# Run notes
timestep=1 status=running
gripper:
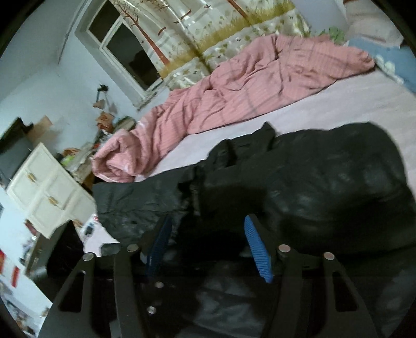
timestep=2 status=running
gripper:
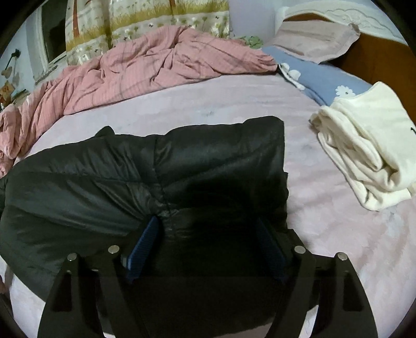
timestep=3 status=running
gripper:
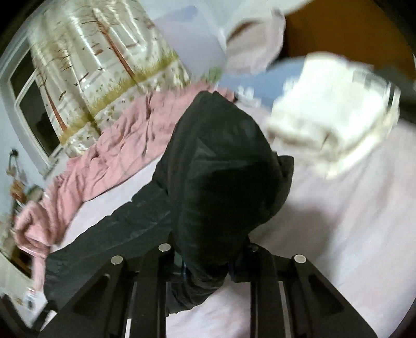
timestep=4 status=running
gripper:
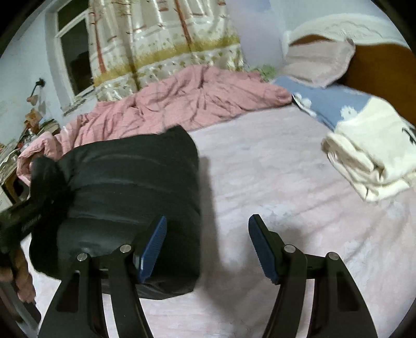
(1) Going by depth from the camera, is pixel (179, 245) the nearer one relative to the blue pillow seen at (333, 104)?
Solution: Yep.
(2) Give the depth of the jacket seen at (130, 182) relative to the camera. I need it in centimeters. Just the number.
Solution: 15.3
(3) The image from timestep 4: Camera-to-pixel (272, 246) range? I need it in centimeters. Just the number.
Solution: 7.4
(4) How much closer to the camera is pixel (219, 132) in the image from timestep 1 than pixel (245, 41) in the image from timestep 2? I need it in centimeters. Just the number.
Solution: 29.5
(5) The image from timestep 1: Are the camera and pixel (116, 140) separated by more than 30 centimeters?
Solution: Yep.
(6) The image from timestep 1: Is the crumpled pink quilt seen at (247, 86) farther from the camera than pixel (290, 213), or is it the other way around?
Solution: crumpled pink quilt seen at (247, 86)
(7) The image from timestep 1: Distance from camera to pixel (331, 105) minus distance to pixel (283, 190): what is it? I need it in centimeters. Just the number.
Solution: 8.5
